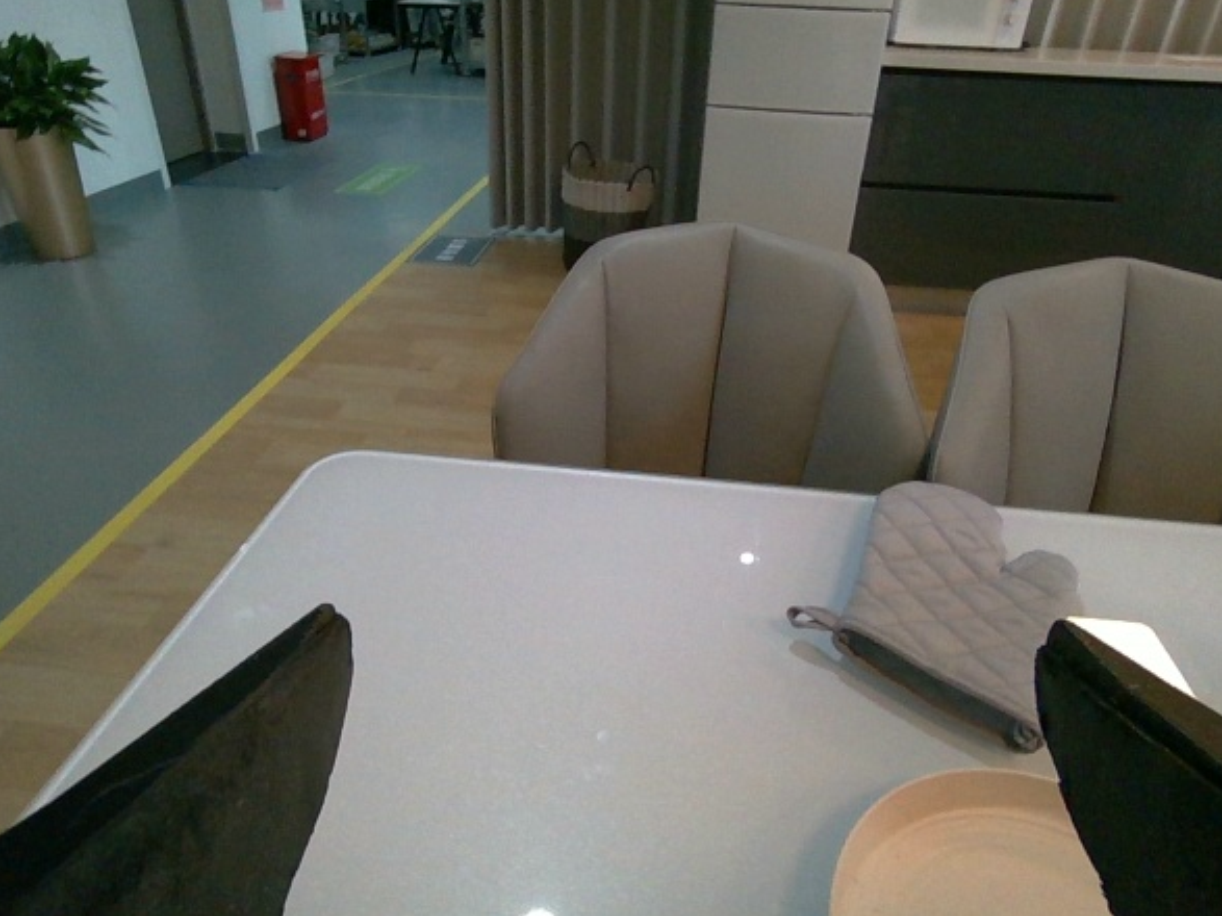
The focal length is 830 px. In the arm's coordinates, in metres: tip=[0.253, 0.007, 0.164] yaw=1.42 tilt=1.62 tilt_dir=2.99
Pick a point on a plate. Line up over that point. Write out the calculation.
Plate: pixel (950, 871)
Going straight down, the gripper lands: below the picture
Offset right in the picture ≈ 0.182 m
Offset up in the picture ≈ 0.208 m
Picture right, in the arm's axes = (cos(yaw), sin(yaw)) = (cos(1.42), sin(1.42)) = (0.150, 0.989)
Picture up, in the arm's axes = (-sin(yaw), cos(yaw)) = (-0.989, 0.150)
Move = offset right * picture right + offset up * picture up = 0.182 * (0.150, 0.989) + 0.208 * (-0.989, 0.150) = (-0.178, 0.211) m
Target = tip + move = (0.253, 0.007) + (-0.178, 0.211) = (0.075, 0.218) m
Distance to move = sqrt((-0.178)^2 + 0.211^2) = 0.276 m
Already lined up (within 0.02 m)? 0.276 >= 0.02, so no
